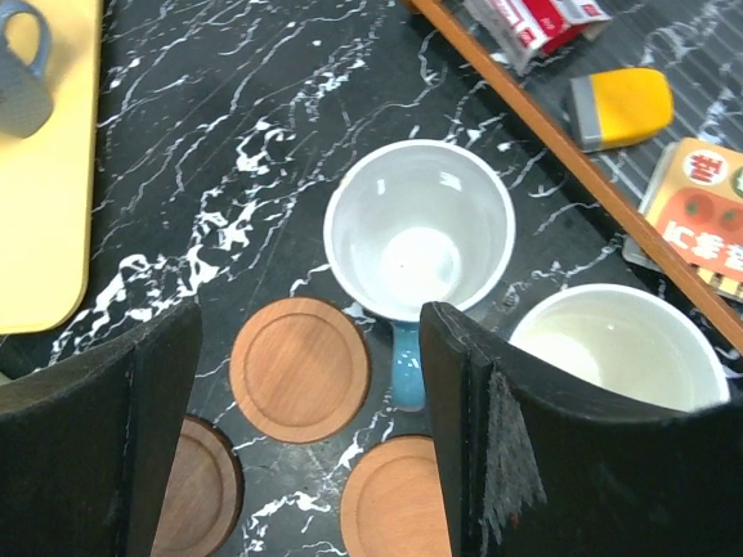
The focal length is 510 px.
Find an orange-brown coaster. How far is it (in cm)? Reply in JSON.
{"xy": [300, 367], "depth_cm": 31.6}
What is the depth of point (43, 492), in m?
0.066
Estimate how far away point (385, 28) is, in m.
0.363
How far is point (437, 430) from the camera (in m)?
0.127
